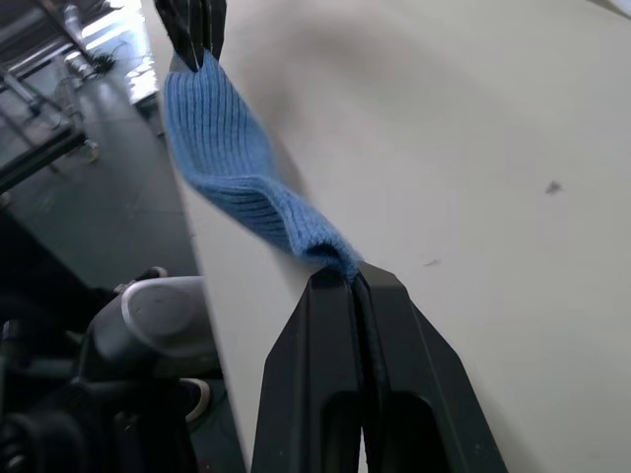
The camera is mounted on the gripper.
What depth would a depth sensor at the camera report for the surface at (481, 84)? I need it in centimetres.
20.4 cm.

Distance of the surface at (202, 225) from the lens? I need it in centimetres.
21.1 cm.

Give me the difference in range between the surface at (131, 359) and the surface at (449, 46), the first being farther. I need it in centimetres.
9.7 cm.

